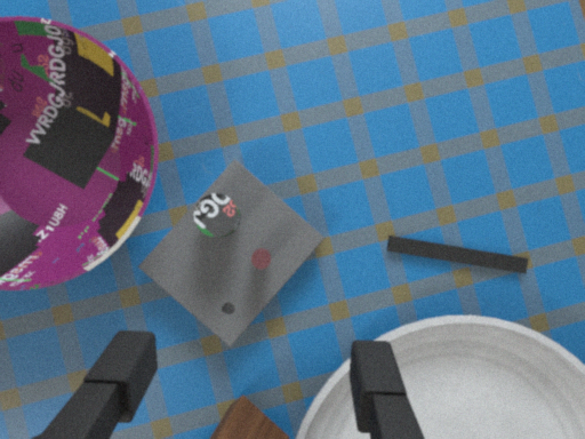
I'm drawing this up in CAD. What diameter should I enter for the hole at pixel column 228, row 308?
0.8 cm

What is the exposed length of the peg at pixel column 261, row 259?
2.4 cm

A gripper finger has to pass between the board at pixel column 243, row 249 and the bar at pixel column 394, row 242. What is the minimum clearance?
4.6 cm

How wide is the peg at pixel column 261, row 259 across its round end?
1.2 cm

